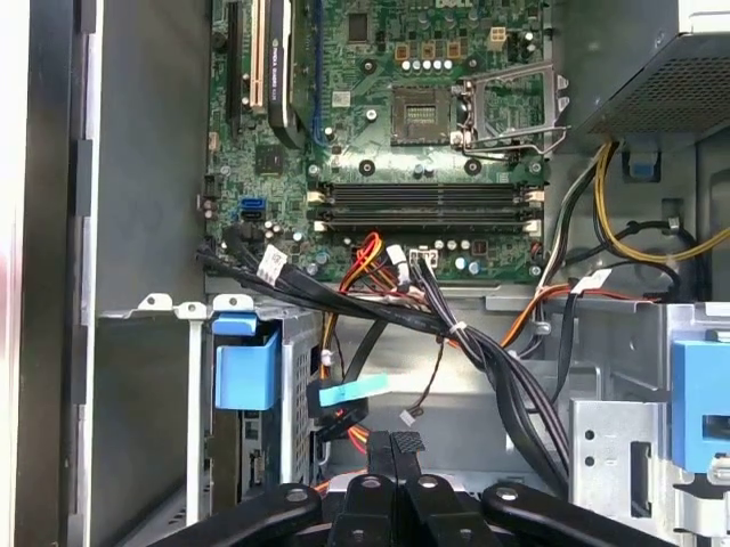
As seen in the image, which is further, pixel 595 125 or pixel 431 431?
pixel 431 431

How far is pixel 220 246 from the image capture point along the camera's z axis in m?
0.333

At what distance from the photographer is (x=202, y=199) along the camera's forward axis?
0.327 m

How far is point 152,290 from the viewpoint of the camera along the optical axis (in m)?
0.267

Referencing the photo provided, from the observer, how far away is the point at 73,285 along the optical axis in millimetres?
181

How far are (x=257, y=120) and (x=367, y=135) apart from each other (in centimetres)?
8.3

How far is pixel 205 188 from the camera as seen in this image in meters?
0.327

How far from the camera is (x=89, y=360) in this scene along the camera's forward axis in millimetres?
182

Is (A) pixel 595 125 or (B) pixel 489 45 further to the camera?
(B) pixel 489 45

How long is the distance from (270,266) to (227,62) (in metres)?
0.177

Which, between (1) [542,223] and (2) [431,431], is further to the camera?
(2) [431,431]

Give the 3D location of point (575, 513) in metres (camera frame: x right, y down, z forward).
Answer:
(0.048, 0.053, 0.100)

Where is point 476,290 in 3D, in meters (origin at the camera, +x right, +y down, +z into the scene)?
(0.082, 0.008, 0.327)

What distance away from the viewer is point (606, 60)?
238 mm

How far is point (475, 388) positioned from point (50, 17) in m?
0.318

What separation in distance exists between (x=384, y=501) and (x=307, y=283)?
0.161m

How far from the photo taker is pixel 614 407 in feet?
0.557
